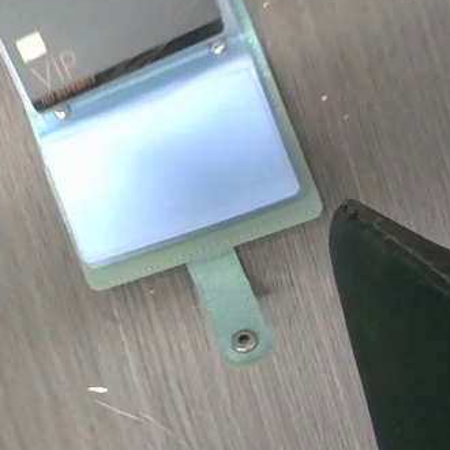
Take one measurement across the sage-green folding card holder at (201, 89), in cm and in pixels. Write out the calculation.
True span ~ 10.0 cm
Edge pixels: (47, 168), (273, 80)
Span in pixels = sqrt((273 - 47)**2 + (168 - 80)**2) = 243 px
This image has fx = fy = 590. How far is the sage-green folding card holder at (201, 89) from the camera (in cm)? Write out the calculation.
Distance from the camera = focal length * true span / span in pixels = 590 * 10.0 / 243 = 24.3 cm
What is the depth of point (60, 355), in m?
0.269
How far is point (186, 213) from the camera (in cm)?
23.7
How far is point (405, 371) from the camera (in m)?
0.104
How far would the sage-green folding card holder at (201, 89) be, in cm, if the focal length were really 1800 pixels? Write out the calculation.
Distance from the camera = focal length * true span / span in pixels = 1800 * 10.0 / 243 = 74.1 cm
